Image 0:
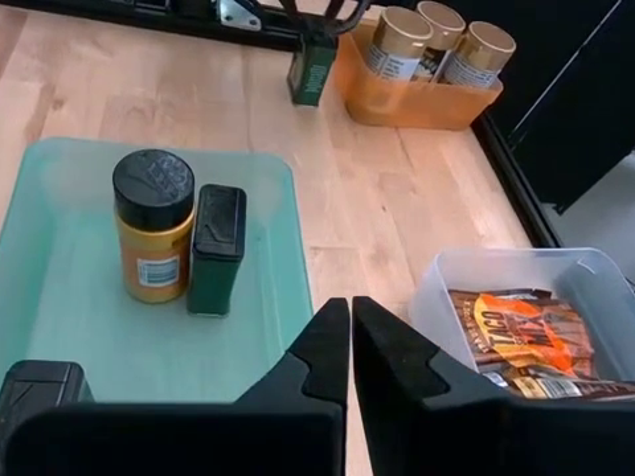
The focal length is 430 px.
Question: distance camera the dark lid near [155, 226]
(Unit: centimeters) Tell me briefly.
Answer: Close to 24.3 centimeters.

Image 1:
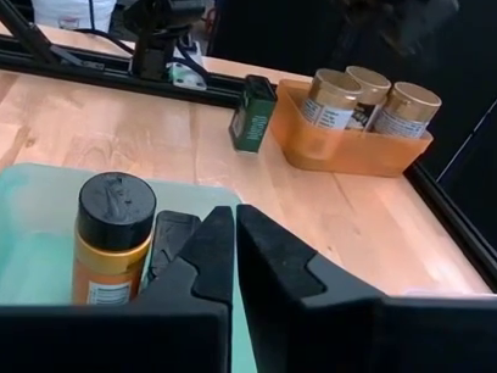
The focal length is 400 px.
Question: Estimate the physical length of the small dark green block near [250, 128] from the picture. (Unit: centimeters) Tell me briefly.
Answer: I'd guess 9.5 centimeters.

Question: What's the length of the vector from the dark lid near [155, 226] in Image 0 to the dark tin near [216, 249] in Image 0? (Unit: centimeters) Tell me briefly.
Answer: My estimate is 3.7 centimeters.

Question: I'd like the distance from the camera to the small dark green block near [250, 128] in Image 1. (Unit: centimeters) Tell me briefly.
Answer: Somewhere near 48.0 centimeters.

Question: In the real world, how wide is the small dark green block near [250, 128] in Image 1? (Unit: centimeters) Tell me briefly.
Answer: Just about 4.3 centimeters.

